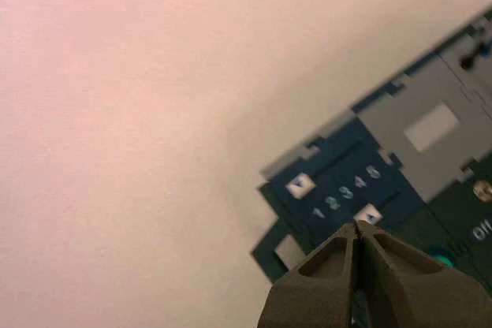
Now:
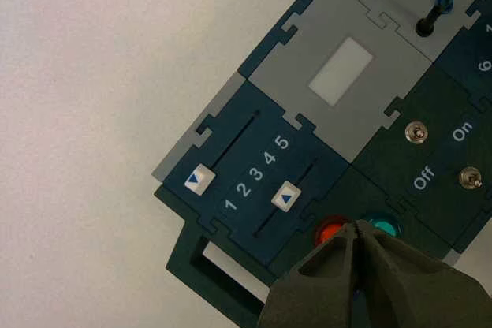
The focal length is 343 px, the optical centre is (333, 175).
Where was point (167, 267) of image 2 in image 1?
[253, 254]
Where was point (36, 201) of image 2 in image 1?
[131, 173]
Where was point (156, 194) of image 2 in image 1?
[260, 189]
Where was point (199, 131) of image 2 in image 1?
[308, 146]
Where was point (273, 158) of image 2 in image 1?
[363, 183]
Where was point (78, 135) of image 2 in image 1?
[183, 126]
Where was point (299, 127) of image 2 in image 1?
[389, 163]
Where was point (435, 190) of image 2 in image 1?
[490, 242]
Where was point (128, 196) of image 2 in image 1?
[210, 188]
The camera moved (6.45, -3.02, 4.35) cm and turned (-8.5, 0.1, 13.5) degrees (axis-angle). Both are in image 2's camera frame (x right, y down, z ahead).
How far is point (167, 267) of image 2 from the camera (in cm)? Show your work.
Same point in image 1: (253, 254)
Lens distortion: small
Without the rotation = (253, 254) rotated by (8.5, -0.1, -13.5) degrees = (269, 218)
Disparity in x = 269 - 167 = 102 px
Pixels from centre = 269 - 333 = -64 px
Depth = (focal length * move right - pixels from centre * move ahead) / disparity = (343 * 6.45 - (-64) * 4.35) / 102 = (2212.35 - (-278.4)) / 102 = 2490.75 / 102 = 24.4 cm
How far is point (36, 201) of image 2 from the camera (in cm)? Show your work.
Same point in image 1: (131, 173)
Lens distortion: small
Without the rotation = (131, 173) rotated by (8.5, -0.1, -13.5) degrees = (129, 170)
Disparity in x = 129 - 36 = 93 px
Pixels from centre = 129 - 333 = -204 px
Depth = (focal length * move right - pixels from centre * move ahead) / disparity = (343 * 6.45 - (-204) * 4.35) / 93 = (2212.35 - (-887.4)) / 93 = 3099.75 / 93 = 33.3 cm
